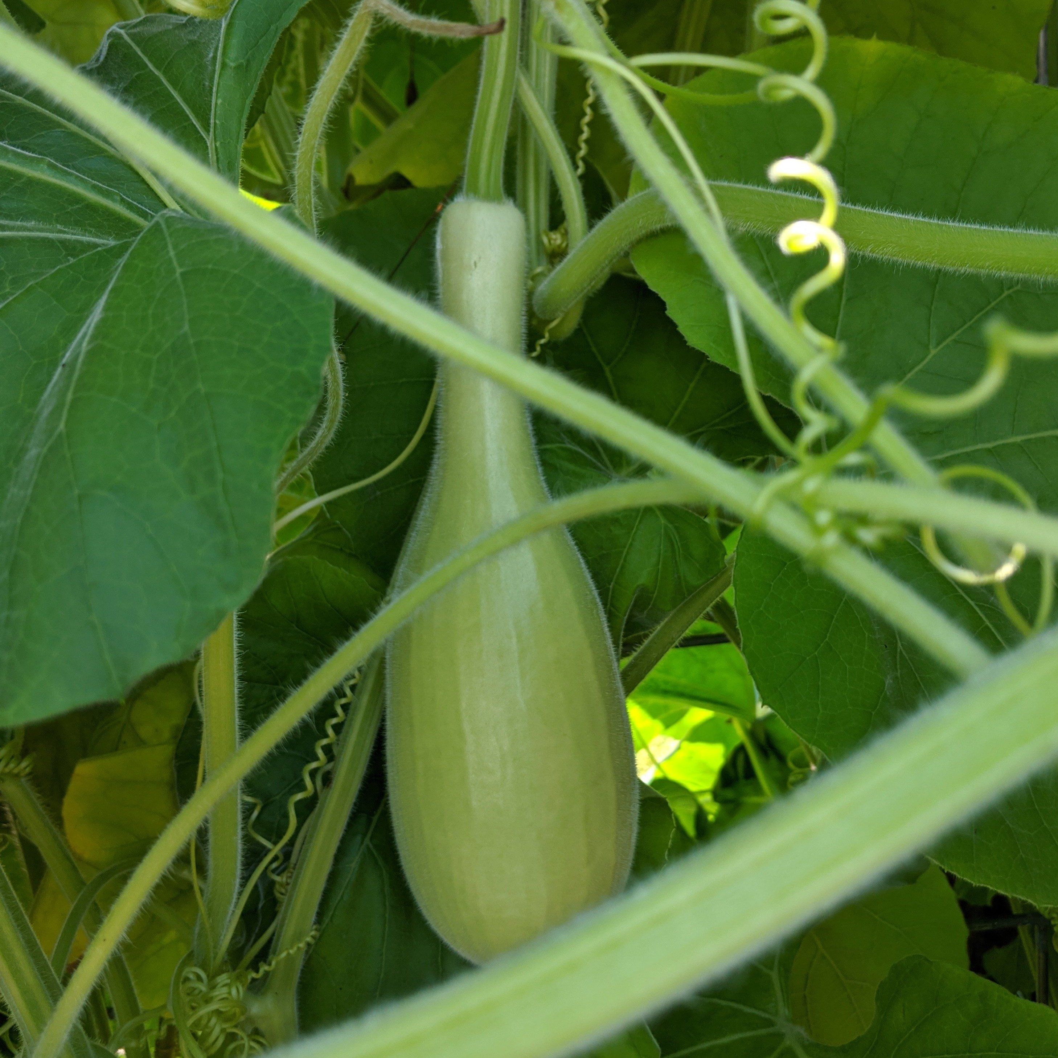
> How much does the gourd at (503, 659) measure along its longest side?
I'd say 10.5 in.
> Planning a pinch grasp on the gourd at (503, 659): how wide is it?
It's about 3.1 in across.
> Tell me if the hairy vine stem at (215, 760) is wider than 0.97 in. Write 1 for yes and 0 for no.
0
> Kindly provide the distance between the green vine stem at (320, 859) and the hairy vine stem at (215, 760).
Just about 3.0 in.
